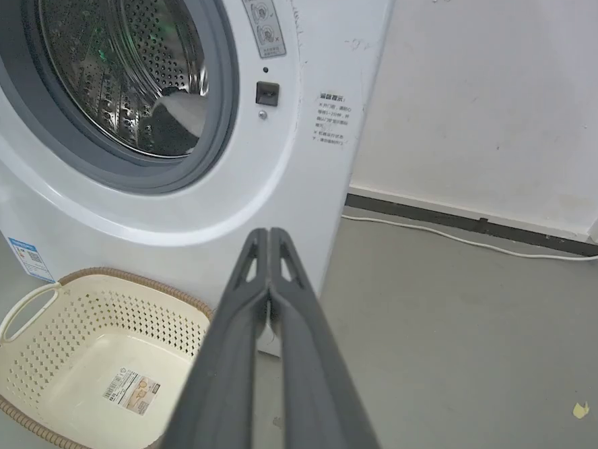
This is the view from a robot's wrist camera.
> From this vantage point, how far off is the spot at (397, 317) (centimeters)? Digits only.
73.5
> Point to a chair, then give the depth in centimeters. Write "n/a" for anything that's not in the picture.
n/a
